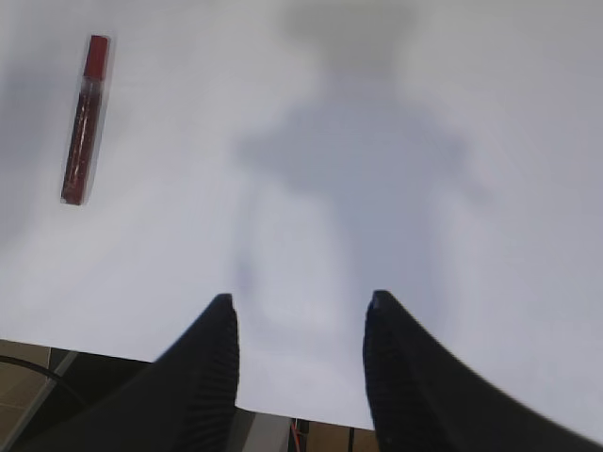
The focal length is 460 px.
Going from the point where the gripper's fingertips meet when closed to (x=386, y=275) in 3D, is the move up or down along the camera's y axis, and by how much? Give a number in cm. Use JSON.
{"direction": "down", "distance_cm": 2.5}

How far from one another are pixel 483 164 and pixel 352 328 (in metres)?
0.158

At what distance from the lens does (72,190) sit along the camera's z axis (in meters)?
0.349

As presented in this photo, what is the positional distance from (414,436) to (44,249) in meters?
0.357

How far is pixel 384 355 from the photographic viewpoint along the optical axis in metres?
0.097

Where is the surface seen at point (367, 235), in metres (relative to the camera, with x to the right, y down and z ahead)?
(0.049, 0.021, 0.351)

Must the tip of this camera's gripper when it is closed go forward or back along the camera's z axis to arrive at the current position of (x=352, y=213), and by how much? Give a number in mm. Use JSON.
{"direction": "forward", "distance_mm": 231}

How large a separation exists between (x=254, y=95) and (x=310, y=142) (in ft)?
0.186

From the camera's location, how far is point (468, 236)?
34.8 cm

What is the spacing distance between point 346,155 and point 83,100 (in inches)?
8.02

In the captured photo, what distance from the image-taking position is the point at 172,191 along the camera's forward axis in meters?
0.358

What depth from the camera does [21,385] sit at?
1126 millimetres

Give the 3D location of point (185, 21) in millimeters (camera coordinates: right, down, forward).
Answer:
(-92, -146, 363)

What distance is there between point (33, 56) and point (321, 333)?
31.2cm

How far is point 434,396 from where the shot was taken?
7.3 centimetres

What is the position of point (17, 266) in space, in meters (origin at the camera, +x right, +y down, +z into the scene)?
(-0.222, 0.045, 0.361)

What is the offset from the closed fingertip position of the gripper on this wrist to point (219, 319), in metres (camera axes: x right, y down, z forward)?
(-0.017, -0.001, -0.021)

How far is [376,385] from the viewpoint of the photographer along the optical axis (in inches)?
4.17

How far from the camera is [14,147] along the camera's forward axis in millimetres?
364

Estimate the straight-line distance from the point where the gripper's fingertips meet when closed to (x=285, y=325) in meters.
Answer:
0.239

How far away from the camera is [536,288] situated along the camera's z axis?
345mm

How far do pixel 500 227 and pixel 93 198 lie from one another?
1.020 ft
